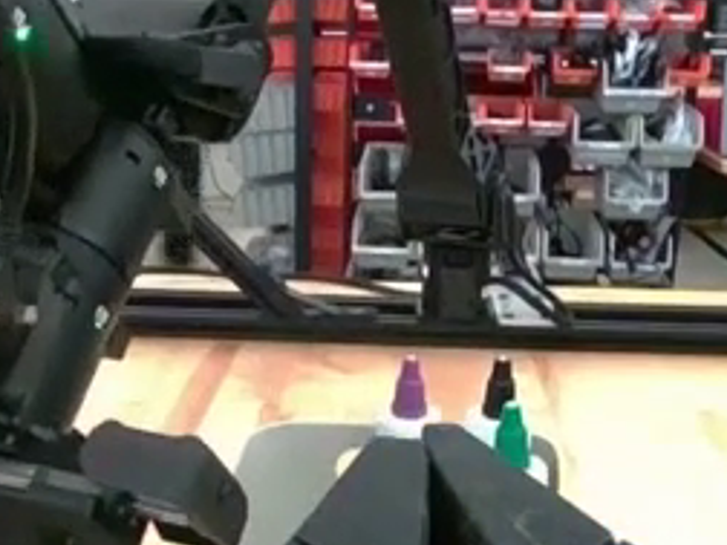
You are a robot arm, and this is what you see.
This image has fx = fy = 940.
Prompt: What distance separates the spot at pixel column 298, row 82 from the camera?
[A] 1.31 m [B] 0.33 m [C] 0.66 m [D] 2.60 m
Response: [D]

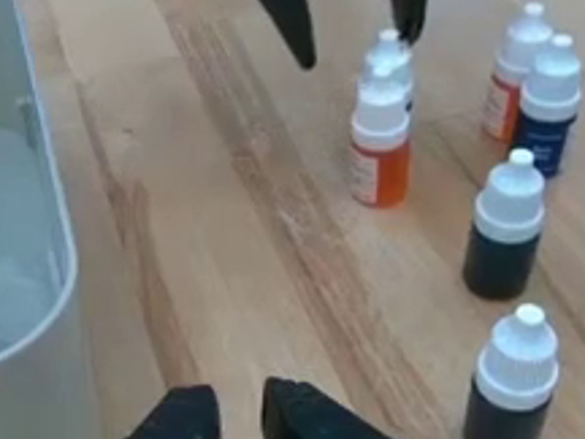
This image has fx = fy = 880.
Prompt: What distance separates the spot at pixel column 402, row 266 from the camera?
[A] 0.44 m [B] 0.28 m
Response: [B]

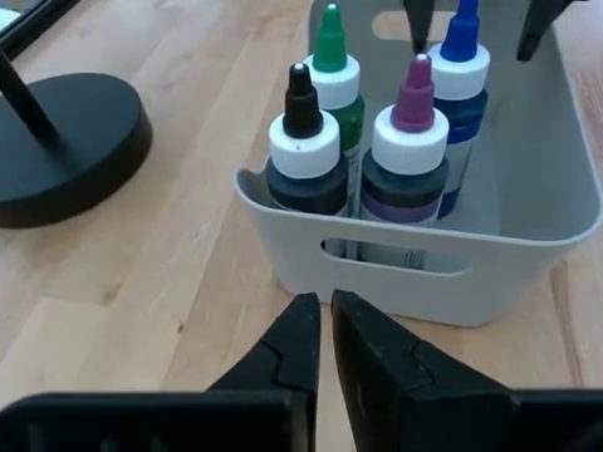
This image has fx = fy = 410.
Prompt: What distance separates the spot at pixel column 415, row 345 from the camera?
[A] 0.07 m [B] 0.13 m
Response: [A]

